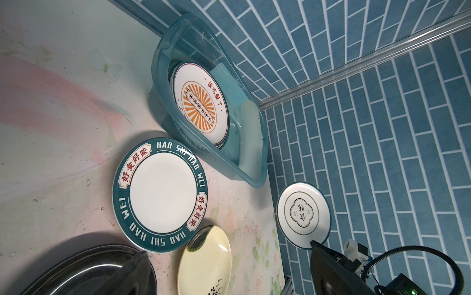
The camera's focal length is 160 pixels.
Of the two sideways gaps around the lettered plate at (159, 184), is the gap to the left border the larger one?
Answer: no
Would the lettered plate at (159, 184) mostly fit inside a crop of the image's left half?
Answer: yes
